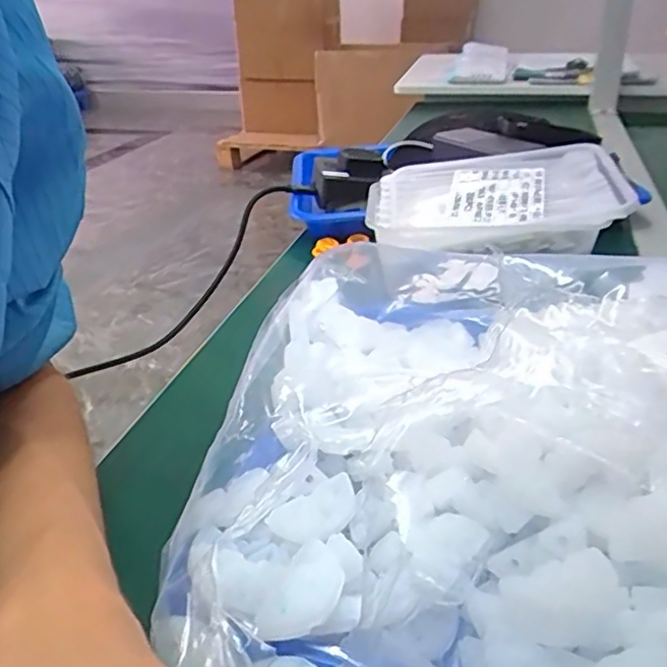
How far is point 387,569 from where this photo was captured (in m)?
0.244

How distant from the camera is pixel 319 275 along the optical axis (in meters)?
0.356

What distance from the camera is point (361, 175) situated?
610 mm

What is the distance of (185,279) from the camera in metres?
2.083

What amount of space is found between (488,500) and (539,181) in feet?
1.006

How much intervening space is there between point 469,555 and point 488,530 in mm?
12

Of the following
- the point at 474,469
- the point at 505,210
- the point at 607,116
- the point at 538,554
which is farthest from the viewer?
the point at 607,116

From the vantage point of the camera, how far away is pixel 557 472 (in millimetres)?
245

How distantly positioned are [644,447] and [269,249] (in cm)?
222.2

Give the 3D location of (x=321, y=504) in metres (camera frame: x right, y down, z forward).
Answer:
(-0.005, 0.068, 0.254)

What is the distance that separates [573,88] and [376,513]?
0.975 m

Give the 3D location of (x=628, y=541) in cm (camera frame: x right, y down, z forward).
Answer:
(10.0, 7.1, 21.8)

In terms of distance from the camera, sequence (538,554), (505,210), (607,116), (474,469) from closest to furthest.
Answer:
(538,554) < (474,469) < (505,210) < (607,116)

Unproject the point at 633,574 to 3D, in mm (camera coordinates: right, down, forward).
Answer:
(100, 81, 214)

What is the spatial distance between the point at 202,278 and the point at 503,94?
126.7 centimetres

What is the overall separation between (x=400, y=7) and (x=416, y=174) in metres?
2.298

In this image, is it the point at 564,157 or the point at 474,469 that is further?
the point at 564,157

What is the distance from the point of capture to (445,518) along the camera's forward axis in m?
0.250

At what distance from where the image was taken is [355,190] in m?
0.602

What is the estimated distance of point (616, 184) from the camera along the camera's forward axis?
45.6 cm

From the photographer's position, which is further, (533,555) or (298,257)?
(298,257)

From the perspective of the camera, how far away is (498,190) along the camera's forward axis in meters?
0.480

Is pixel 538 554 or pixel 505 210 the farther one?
pixel 505 210
